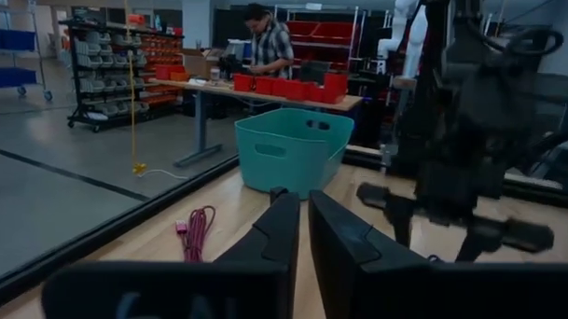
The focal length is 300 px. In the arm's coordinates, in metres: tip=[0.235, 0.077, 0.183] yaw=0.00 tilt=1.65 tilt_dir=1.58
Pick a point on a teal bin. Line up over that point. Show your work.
Teal bin: at (292, 140)
Spot straight below the gripper: below the picture
Error right in the picture ~ 0.013 m
Error up in the picture ~ 0.389 m
Picture right, in the arm's axes = (cos(yaw), sin(yaw)) = (cos(0.00), sin(0.00)) = (1.000, 0.000)
Picture up, in the arm's axes = (-sin(yaw), cos(yaw)) = (0.000, 1.000)
Move = error right * picture right + error up * picture up = 0.013 * (1.000, 0.000) + 0.389 * (0.000, 1.000) = (0.013, 0.389) m
Goal = tip + move = (0.235, 0.077) + (0.013, 0.389) = (0.248, 0.466) m
Distance to move = sqrt(0.013**2 + 0.389**2) = 0.389 m
Lined up before the move (within 0.02 m)? 0.389 >= 0.02, so no
